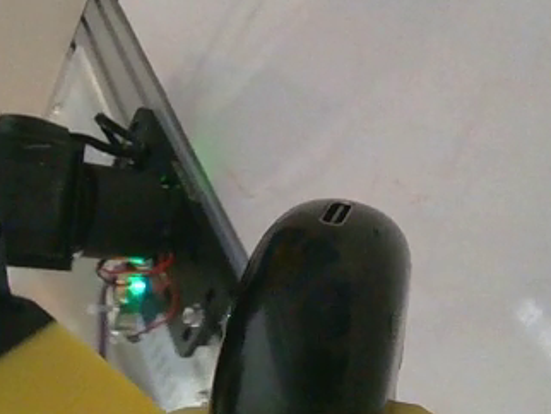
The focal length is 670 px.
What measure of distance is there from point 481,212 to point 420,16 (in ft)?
0.33

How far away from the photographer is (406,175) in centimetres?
30.0

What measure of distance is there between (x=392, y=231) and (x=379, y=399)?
22 millimetres

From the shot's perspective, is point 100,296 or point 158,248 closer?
point 158,248

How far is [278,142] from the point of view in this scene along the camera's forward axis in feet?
1.25

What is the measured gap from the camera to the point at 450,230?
10.90 inches

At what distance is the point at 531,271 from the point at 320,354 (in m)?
0.20

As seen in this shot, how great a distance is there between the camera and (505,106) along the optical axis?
0.26 meters

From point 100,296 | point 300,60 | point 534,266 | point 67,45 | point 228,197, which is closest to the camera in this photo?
point 534,266

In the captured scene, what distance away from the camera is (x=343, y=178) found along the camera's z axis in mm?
335

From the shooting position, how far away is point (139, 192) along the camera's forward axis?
1.417 feet

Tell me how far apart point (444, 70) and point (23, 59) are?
52.0 centimetres

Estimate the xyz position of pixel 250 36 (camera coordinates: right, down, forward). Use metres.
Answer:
(-0.015, -0.107, 0.421)

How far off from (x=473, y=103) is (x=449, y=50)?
0.096 ft

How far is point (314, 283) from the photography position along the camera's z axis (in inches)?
2.88

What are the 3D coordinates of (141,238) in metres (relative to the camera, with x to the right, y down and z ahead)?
(-0.086, 0.020, 0.433)

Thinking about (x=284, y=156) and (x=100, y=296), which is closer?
(x=284, y=156)

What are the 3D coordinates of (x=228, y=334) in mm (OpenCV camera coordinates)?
(-5, 14, 76)

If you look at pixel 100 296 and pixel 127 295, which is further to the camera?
pixel 100 296

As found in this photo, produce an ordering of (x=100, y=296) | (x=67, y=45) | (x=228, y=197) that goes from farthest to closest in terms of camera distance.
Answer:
(x=67, y=45), (x=100, y=296), (x=228, y=197)

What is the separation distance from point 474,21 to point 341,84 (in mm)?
84

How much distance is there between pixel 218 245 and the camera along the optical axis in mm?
419

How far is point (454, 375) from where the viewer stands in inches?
10.50
